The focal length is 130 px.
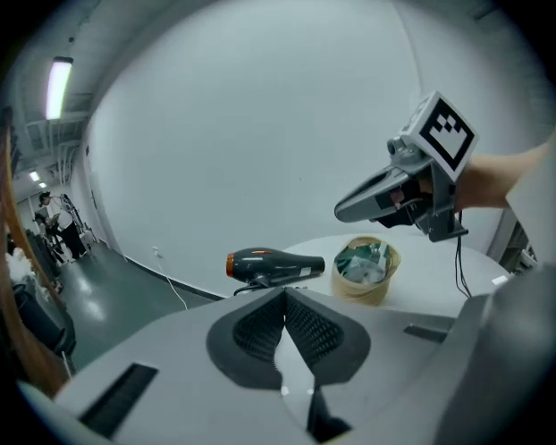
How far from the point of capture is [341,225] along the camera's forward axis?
0.560 meters

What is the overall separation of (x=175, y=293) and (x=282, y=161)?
4.619 ft

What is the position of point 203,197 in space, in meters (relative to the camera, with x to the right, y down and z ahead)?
(-0.393, -0.130, 0.654)

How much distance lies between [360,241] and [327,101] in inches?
20.19

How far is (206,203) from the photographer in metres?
0.660

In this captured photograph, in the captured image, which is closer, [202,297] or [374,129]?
[374,129]

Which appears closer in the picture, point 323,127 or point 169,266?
point 323,127

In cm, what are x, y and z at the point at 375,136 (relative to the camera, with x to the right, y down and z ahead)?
(37.4, -33.2, 39.6)

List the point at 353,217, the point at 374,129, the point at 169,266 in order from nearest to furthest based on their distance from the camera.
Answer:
the point at 353,217 < the point at 374,129 < the point at 169,266

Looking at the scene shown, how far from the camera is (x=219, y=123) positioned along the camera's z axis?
1.627ft

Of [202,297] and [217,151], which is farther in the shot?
[202,297]

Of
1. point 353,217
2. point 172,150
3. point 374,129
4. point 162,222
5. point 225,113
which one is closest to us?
point 353,217

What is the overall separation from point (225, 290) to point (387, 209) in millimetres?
1082

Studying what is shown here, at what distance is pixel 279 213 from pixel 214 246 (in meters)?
0.453

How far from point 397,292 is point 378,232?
1.087 ft

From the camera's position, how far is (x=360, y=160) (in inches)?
17.56

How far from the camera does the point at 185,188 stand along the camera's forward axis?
2.152 ft

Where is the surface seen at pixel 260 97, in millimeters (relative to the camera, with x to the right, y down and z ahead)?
(-71, -501, 425)

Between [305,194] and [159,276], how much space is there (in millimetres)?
1602

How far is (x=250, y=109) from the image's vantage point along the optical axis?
1.480 feet

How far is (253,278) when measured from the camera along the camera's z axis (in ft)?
0.947

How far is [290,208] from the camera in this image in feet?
1.902

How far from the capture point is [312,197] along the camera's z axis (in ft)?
1.776
